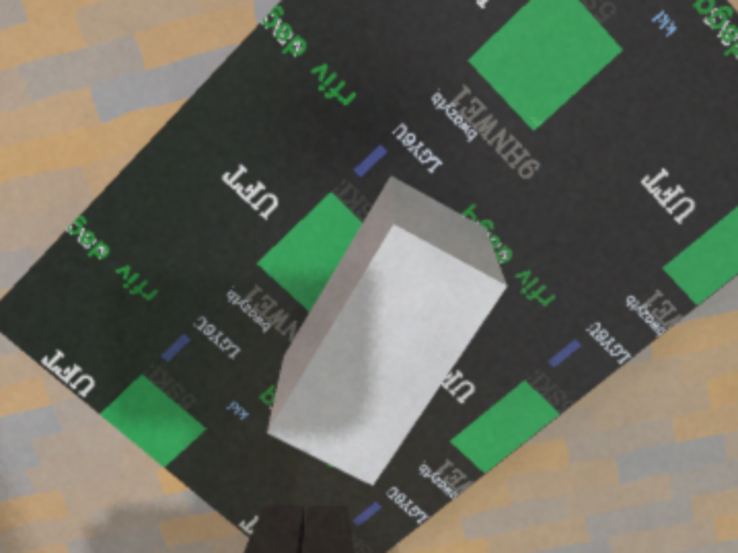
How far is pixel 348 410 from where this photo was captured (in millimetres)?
251

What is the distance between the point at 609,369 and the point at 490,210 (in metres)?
0.069

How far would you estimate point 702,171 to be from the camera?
0.275m

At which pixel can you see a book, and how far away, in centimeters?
(477,103), 26.8 centimeters

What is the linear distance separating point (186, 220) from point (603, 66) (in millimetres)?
136

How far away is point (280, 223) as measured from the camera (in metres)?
0.283

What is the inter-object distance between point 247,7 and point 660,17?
12.6cm

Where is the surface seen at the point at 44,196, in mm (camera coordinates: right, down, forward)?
(-112, -28, 306)

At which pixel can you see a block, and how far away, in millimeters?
[385,332], 242 millimeters

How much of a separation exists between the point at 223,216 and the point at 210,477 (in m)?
0.098

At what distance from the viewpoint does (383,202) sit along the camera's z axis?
0.265 m

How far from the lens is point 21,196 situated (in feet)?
1.003

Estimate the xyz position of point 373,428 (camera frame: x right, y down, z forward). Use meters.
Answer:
(0.001, 0.043, 0.253)

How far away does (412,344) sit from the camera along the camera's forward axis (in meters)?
0.243

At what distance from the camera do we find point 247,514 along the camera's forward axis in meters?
0.322

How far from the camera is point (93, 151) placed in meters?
0.300
